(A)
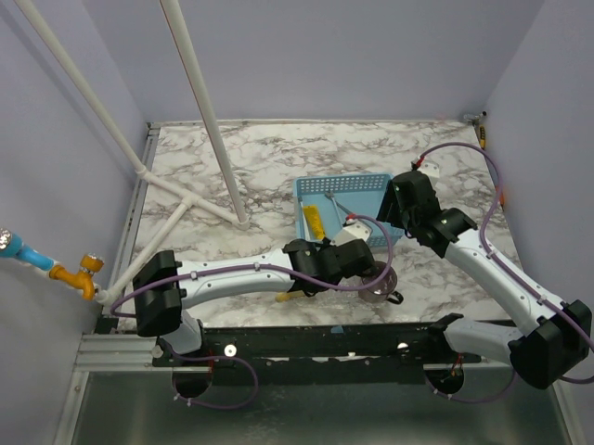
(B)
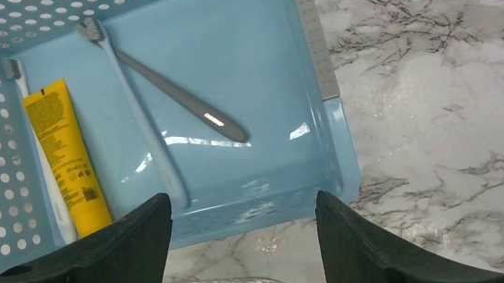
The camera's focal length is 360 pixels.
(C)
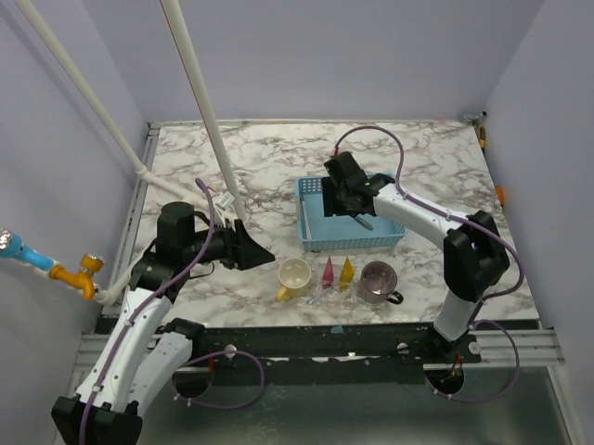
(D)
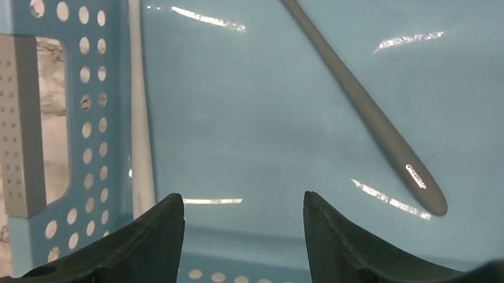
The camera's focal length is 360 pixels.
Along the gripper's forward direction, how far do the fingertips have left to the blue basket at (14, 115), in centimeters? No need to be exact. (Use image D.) 3 cm
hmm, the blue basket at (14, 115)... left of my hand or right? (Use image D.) left
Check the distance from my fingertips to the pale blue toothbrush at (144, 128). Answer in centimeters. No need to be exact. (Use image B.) 20 cm
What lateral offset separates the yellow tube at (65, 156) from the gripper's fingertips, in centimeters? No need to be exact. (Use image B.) left by 16 cm
